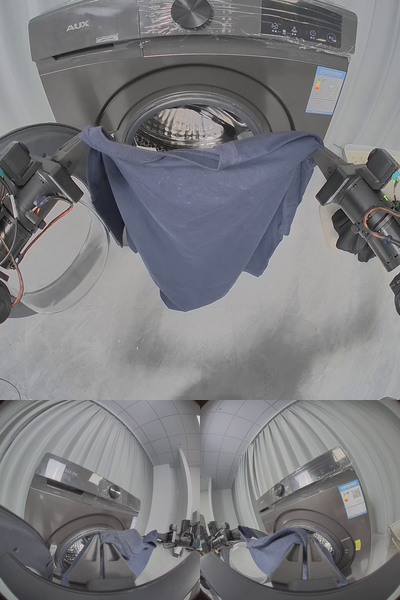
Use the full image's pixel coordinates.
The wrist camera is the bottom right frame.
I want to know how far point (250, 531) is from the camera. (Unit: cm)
The distance from the camera to point (250, 531) is 32.7 centimetres.
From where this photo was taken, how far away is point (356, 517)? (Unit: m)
Looking through the camera, point (356, 517) is about 0.176 metres away.
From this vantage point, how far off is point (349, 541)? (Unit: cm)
Along the camera's viewing axis, point (349, 541) is 19.5 centimetres out.
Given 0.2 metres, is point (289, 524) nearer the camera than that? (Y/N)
N
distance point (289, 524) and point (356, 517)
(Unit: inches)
The real-world distance between point (289, 524) and point (356, 517) is approximately 11.3 inches.
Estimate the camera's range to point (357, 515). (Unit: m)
In this image, the depth of point (357, 515) is roughly 0.173 metres.
